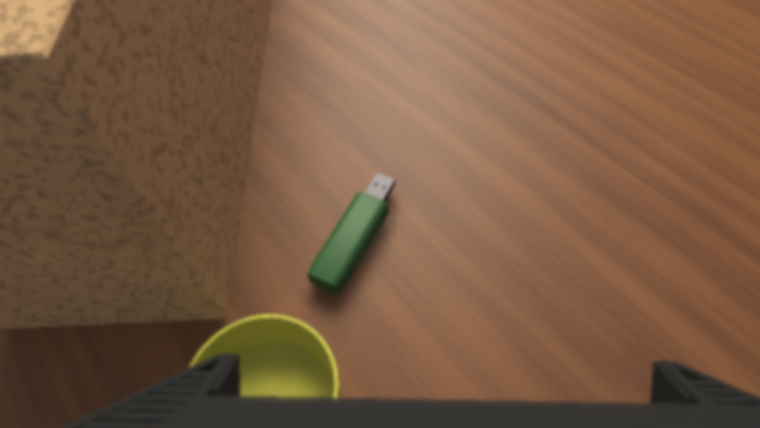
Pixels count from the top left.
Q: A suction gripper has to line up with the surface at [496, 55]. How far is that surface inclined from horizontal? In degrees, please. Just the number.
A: 0
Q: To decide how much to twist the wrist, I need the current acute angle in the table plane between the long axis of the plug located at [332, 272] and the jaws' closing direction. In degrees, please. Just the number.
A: 64
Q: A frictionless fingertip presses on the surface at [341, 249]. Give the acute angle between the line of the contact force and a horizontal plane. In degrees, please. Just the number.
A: 89
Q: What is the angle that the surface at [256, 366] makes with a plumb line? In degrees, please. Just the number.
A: 90
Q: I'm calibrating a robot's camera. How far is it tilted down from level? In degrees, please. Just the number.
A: 57
